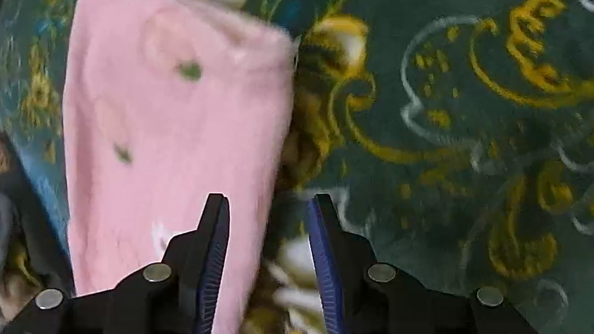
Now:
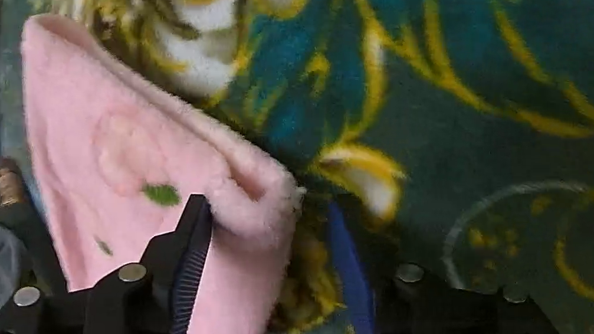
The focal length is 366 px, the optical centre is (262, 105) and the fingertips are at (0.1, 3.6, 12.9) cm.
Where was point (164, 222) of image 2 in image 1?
[192, 96]
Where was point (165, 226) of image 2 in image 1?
[195, 102]
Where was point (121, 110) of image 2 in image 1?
[168, 8]
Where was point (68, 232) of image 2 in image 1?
[82, 154]
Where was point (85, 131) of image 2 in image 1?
[136, 26]
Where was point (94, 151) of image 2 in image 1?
[140, 41]
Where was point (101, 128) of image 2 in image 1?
[150, 22]
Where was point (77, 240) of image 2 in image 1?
[92, 160]
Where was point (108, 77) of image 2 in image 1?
out of view
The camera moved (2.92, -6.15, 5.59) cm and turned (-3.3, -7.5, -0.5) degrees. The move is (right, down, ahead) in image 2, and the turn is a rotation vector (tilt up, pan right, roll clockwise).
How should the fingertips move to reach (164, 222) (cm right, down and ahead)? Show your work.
In image 1: (192, 96)
Lens distortion: small
Without the rotation = (192, 96) rotated by (3.3, 7.5, 0.5) degrees = (241, 75)
Shift in y = 75 - 222 = -147 px
Pixels from centre = 75 - 105 = -30 px
Depth = (focal length * move down - pixels from centre * move ahead) / shift = (366 * (-6.15) - (-30) * 5.59) / (-147) = (-2250.9 - (-167.7)) / (-147) = -2083.2 / (-147) = 14.2 cm
Right of the camera ~ -4.0 cm
Down from the camera ~ 4.8 cm
Offset = (right, down, depth) - fingertips = (-4.0, 4.8, 14.2) - (0.1, 3.6, 12.9) = (-4.1, 1.2, 1.3) cm
Would closing now pinch that exact spot? maybe
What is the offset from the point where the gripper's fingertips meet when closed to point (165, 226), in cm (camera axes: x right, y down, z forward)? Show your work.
In image 1: (195, 102)
Lens distortion: small
Without the rotation = (195, 102) rotated by (3.3, 7.5, 0.5) degrees = (244, 81)
Shift in y = 81 - 226 = -145 px
Pixels from centre = 81 - 105 = -24 px
Depth = (focal length * move down - pixels from centre * move ahead) / shift = (366 * (-6.15) - (-24) * 5.59) / (-145) = (-2250.9 - (-134.16)) / (-145) = -2116.74 / (-145) = 14.6 cm
Right of the camera ~ -4.1 cm
Down from the camera ~ 5.2 cm
Offset = (right, down, depth) - fingertips = (-4.1, 5.2, 14.6) - (0.1, 3.6, 12.9) = (-4.2, 1.6, 1.7) cm
Would closing now pinch that exact spot? no
